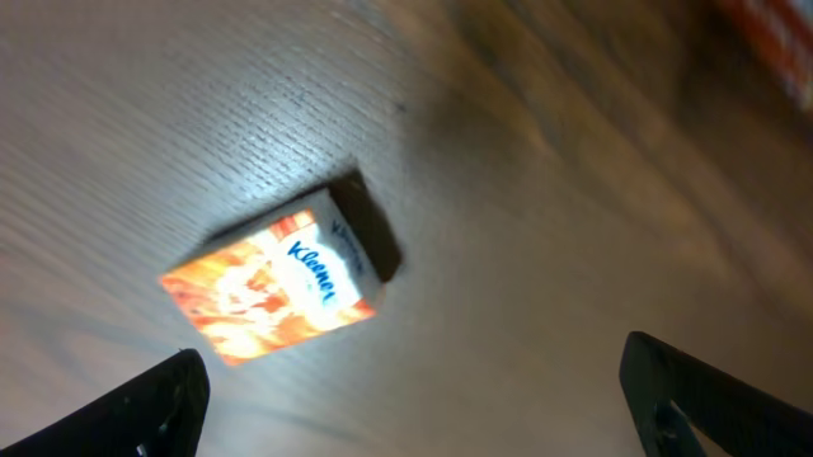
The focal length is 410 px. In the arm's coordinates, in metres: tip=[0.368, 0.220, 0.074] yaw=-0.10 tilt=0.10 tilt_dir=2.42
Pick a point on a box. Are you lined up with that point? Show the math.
Box: at (283, 286)
Where the gripper would land: (421, 237)
Gap right in the picture ≈ -0.051 m
Gap up in the picture ≈ -0.011 m
Picture right, in the arm's axes = (cos(yaw), sin(yaw)) = (cos(-0.10), sin(-0.10)) = (0.995, -0.100)
Picture up, in the arm's axes = (-sin(yaw), cos(yaw)) = (0.100, 0.995)
Move = gap right × picture right + gap up × picture up = -0.051 × (0.995, -0.100) + (-0.011) × (0.100, 0.995) = (-0.052, -0.006) m
Goal = tip + move = (0.368, 0.220) + (-0.052, -0.006) = (0.316, 0.214) m
Distance to move = √((-0.052)² + (-0.006)²) = 0.052 m
Lined up (within 0.02 m)? 0.052 ≥ 0.02, so no
